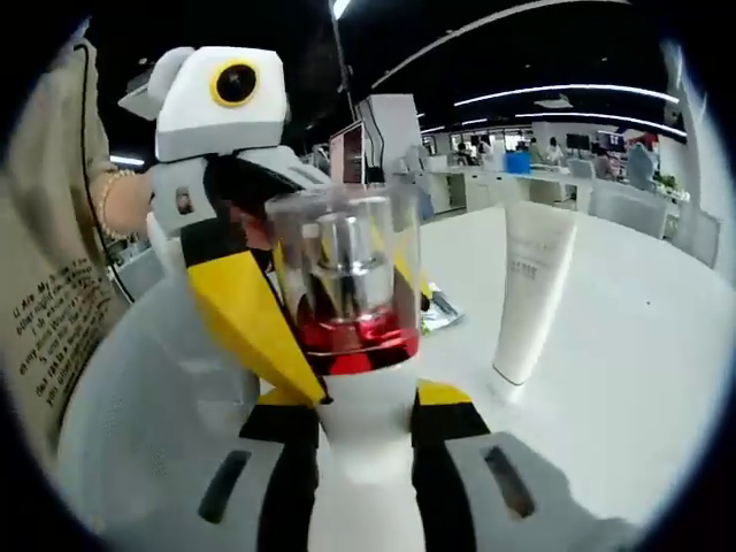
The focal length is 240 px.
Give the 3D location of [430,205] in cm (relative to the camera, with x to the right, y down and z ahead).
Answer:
(101.5, -110.5, 360.7)

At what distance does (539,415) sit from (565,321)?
167mm

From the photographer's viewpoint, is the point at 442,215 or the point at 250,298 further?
the point at 442,215

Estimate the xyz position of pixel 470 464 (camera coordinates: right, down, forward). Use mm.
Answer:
(27, 49, 44)

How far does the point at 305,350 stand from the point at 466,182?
3.250 m

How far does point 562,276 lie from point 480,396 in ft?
0.493

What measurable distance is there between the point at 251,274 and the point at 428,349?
26.6 cm

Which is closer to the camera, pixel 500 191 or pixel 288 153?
pixel 288 153

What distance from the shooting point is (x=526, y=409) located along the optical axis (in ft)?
0.561

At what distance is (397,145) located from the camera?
4.170 m

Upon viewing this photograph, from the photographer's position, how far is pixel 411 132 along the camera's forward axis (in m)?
4.190

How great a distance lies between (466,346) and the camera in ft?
0.900

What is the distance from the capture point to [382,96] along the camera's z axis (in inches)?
150.32

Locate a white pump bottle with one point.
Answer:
[345,276]

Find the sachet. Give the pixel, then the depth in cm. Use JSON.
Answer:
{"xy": [437, 316], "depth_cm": 33.8}

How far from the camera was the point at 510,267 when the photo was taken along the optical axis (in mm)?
159

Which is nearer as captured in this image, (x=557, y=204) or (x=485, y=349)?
(x=485, y=349)

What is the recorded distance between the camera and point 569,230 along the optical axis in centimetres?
10.6

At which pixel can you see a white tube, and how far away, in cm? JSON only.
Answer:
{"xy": [529, 288], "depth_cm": 14.4}

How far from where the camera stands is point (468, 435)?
6.0 centimetres
